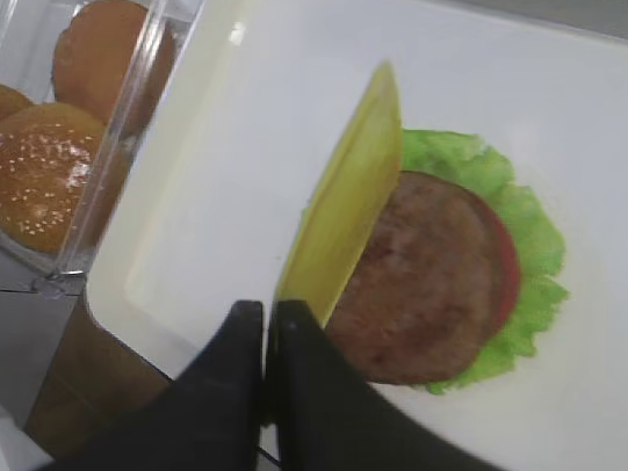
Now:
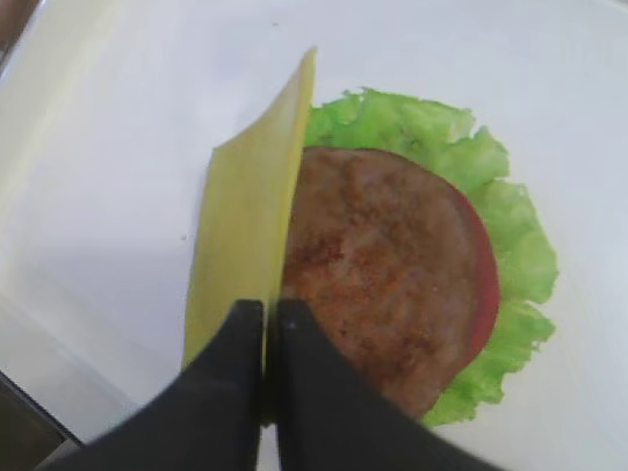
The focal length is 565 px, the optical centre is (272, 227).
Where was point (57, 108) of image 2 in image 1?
[177, 172]
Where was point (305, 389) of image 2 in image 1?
on the gripper
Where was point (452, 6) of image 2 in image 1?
[465, 57]
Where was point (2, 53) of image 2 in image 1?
[135, 138]
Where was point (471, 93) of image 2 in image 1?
[488, 120]
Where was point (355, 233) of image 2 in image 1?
[400, 234]
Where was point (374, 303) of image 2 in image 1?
[419, 283]
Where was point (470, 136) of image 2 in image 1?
[481, 154]
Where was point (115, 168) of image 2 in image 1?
[222, 211]
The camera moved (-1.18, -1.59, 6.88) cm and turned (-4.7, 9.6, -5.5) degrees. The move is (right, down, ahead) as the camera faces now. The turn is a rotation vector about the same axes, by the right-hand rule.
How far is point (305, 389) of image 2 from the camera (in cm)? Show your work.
Same point in image 1: it moves with the camera, so can't triangulate
Estimated depth ≈ 8.1 cm
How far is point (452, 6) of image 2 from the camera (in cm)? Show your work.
Same point in image 1: (465, 57)
Lens distortion: small
With the camera's turn undone = (465, 57) rotated by (4.7, -9.6, 5.5) degrees = (385, 29)
Parallax in x = 385 - 452 = -67 px
Pixels from centre = 385 - 272 = 113 px
Depth = (focal length * move right - pixels from centre * move ahead) / parallax = (565 * (-1.18) - 113 * 6.88) / (-67) = (-666.7 - 777.44) / (-67) = -1444.14 / (-67) = 21.6 cm
